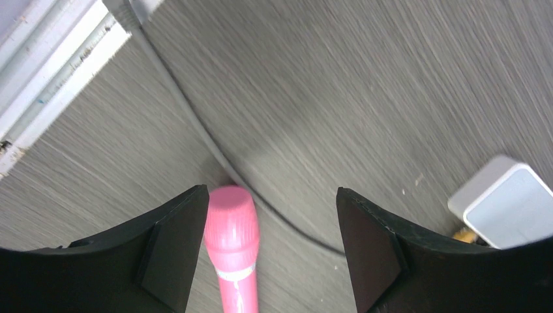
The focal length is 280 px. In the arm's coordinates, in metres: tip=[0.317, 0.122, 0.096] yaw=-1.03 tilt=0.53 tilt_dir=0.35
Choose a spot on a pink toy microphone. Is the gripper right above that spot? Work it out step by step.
Pink toy microphone: at (231, 233)
Going straight down, the gripper lands at: (259, 144)
Gap right in the image ≈ -0.024 m
Gap up in the image ≈ -0.054 m
Image right, in the arm's axes = (cos(yaw), sin(yaw)) = (cos(-1.03), sin(-1.03)) = (0.515, -0.857)
Image up, in the arm's axes = (-sin(yaw), cos(yaw)) = (0.857, 0.515)
Move = gap right * image right + gap up * image up = -0.024 * (0.515, -0.857) + (-0.054) * (0.857, 0.515) = (-0.059, -0.007) m
Target = tip + move = (0.317, 0.122) + (-0.059, -0.007) = (0.258, 0.115) m
Length of the move = sqrt((-0.059)^2 + (-0.007)^2) = 0.059 m
Lined up (within 0.02 m)? 0.059 >= 0.02, so no
